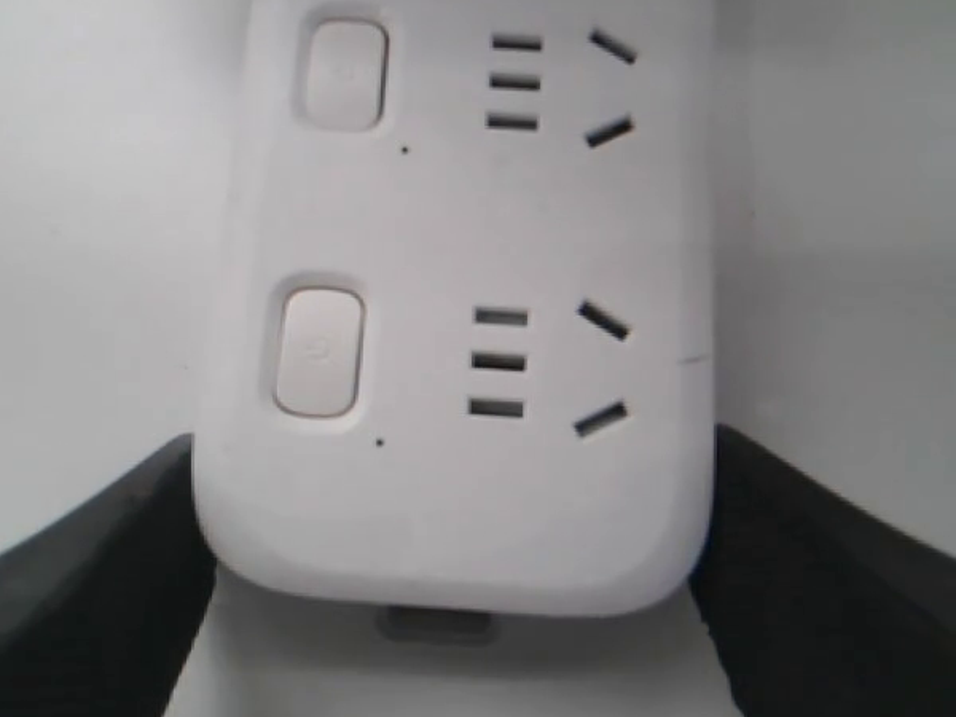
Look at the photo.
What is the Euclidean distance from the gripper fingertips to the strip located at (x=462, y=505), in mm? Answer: I'd put it at 23 mm.
